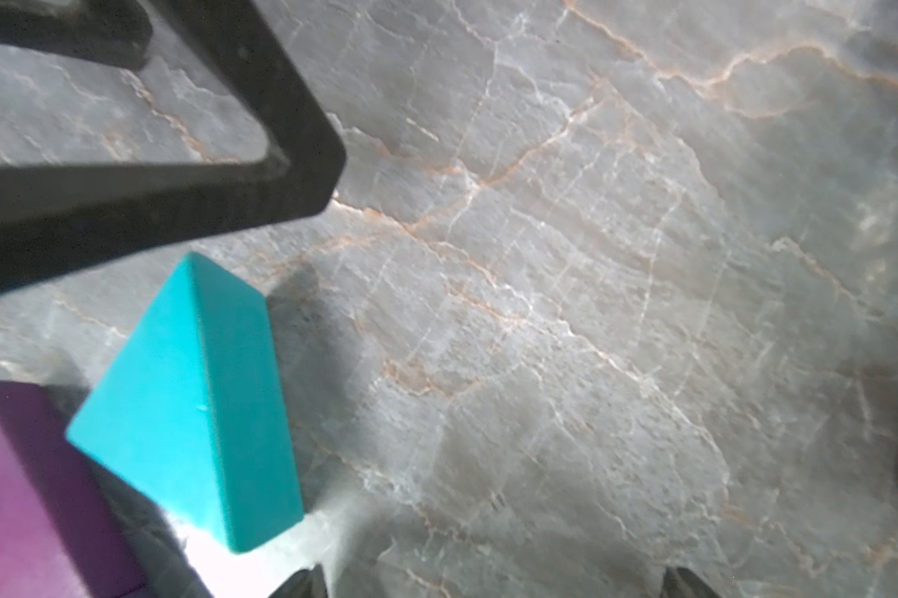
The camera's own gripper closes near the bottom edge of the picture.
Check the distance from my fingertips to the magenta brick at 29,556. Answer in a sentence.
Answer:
The Euclidean distance from the gripper fingertips to the magenta brick at 29,556 is 0.106 meters.
